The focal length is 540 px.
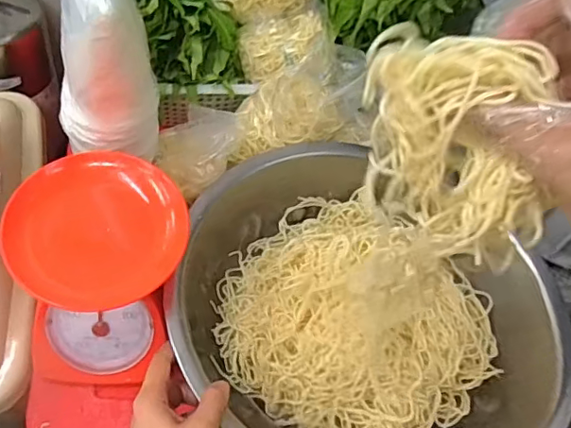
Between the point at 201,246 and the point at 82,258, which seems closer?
the point at 82,258

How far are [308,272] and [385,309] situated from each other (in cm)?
8.4

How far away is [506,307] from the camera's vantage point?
2.033ft

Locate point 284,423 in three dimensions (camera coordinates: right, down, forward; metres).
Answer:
(-0.004, 0.206, 0.540)

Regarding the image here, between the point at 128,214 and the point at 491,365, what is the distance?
0.391 m

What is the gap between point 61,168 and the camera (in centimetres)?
45.1

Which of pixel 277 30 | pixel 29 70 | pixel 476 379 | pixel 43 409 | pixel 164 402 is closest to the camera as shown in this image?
pixel 164 402

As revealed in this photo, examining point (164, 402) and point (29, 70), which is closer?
point (164, 402)

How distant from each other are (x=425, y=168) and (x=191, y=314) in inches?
12.08

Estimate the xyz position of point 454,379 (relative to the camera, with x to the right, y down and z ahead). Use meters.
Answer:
(0.163, 0.167, 0.591)

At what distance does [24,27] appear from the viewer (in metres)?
0.774

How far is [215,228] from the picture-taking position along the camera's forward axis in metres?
0.598

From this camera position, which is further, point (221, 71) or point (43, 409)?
point (221, 71)

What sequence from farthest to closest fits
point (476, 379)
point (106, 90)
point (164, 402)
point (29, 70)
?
point (29, 70), point (476, 379), point (106, 90), point (164, 402)

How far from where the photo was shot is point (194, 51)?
2.118 ft

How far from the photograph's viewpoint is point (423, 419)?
21.60 inches

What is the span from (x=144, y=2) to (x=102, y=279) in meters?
0.383

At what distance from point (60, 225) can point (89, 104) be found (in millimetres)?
121

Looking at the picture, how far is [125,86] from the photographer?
47.4 cm

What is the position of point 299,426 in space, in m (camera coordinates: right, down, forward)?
(0.010, 0.208, 0.542)

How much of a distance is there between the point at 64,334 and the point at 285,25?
43.1cm

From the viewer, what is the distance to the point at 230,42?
0.650 m

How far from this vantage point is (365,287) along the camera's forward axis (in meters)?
0.547
